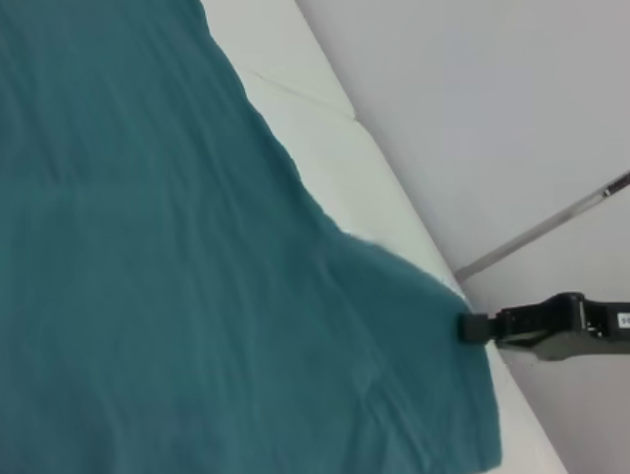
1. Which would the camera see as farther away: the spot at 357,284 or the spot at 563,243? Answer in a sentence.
The spot at 563,243 is further away.
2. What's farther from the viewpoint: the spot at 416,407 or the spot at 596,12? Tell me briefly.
the spot at 596,12
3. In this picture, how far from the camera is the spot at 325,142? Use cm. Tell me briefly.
73.7 cm.
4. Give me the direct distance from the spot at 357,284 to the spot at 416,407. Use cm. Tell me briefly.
roughly 8.9 cm
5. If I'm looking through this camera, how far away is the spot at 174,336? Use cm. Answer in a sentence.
It's roughly 37.5 cm from the lens.
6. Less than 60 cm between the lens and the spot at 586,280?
nope
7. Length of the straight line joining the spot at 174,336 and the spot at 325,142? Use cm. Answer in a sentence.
The distance is about 38.9 cm.
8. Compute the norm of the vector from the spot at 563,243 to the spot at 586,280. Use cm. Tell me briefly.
3.8 cm
